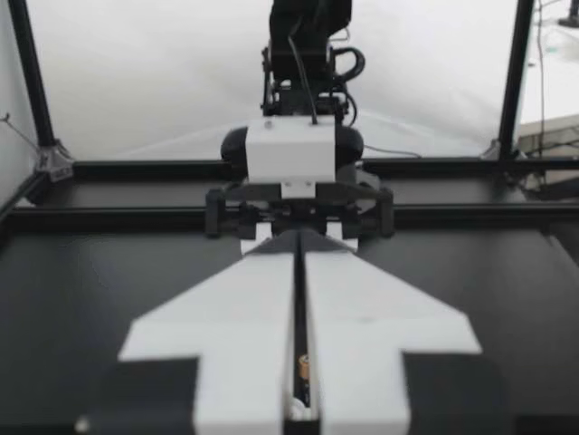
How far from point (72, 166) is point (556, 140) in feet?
2.75

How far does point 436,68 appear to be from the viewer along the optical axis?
903 mm

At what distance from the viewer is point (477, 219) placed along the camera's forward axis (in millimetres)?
766

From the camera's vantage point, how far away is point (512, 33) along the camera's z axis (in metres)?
0.87

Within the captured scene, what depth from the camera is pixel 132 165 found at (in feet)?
3.02

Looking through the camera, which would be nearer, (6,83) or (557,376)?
(557,376)

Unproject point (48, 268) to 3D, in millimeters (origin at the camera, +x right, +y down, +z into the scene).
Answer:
(-311, 65, 693)

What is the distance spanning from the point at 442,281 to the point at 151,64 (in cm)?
56.3

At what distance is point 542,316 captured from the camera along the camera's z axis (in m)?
0.59

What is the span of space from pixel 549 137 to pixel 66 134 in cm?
84.6

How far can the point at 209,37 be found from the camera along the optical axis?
0.89m

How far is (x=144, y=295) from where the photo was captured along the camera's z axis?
640 millimetres

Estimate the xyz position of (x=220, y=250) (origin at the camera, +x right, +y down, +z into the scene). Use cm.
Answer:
(-10.8, 4.5, 71.7)

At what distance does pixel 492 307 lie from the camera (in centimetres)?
60.7

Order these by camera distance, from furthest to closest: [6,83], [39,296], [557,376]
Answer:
[6,83]
[39,296]
[557,376]

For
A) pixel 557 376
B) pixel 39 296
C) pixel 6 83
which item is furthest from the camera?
pixel 6 83

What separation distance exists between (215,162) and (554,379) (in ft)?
1.93

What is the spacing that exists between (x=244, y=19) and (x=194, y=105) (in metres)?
0.16

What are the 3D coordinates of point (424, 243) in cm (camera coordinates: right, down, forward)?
(14.6, 3.6, 71.9)

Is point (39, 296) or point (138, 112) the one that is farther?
point (138, 112)

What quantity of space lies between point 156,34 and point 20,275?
16.40 inches

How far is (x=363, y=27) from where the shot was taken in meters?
0.87

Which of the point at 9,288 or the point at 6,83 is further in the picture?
the point at 6,83
